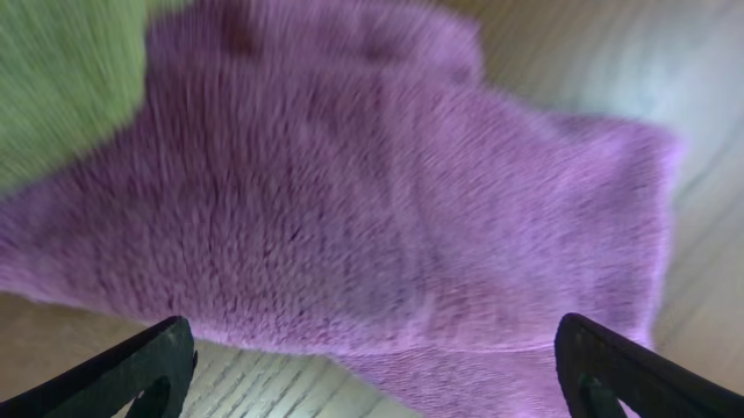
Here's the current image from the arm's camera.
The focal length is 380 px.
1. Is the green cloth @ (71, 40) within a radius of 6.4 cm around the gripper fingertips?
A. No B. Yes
A
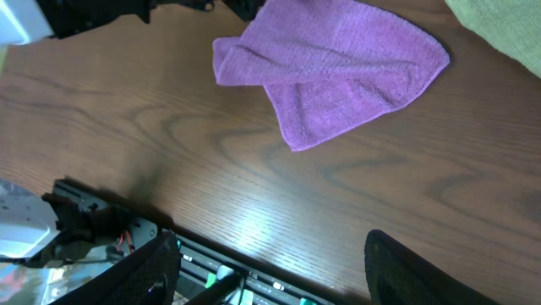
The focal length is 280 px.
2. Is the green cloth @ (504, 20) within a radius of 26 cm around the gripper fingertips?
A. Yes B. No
B
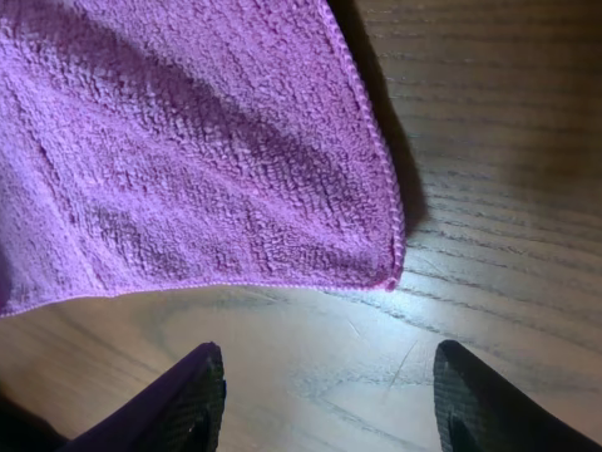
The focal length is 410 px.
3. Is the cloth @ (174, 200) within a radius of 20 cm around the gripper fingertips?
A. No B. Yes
B
